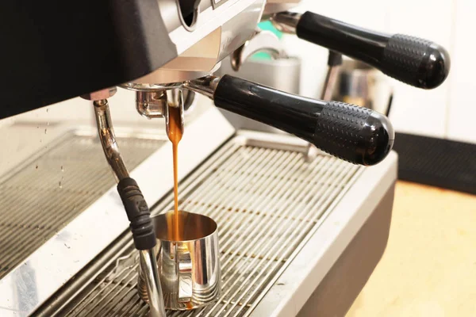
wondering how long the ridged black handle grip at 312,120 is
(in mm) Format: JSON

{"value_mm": 129}

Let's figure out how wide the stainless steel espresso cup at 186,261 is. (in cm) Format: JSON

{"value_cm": 6.4}

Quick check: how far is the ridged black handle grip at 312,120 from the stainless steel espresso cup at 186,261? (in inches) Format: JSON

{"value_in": 6.6}

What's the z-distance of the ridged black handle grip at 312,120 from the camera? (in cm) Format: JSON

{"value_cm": 73.7}

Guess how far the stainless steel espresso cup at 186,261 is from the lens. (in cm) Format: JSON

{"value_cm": 82.8}

